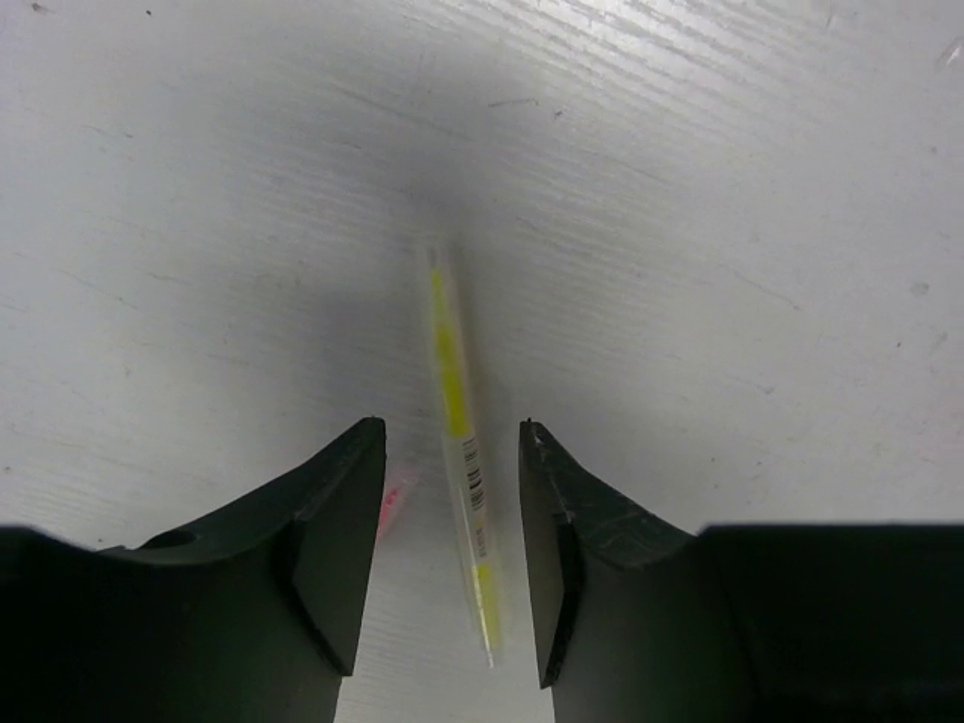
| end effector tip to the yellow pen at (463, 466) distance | 1 in. |
